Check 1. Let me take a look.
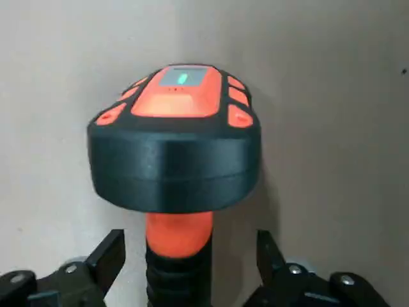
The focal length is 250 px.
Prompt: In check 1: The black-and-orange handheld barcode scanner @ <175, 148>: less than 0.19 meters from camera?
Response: yes

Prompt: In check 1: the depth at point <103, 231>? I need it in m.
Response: about 0.182 meters

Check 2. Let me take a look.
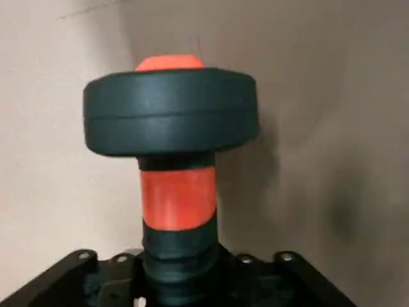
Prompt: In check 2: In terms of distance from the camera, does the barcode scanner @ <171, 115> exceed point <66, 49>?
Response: no

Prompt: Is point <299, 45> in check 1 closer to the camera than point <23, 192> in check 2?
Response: yes

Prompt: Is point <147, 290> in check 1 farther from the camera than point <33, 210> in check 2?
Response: no

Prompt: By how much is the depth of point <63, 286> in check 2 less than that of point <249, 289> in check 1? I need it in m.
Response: 0.090 meters

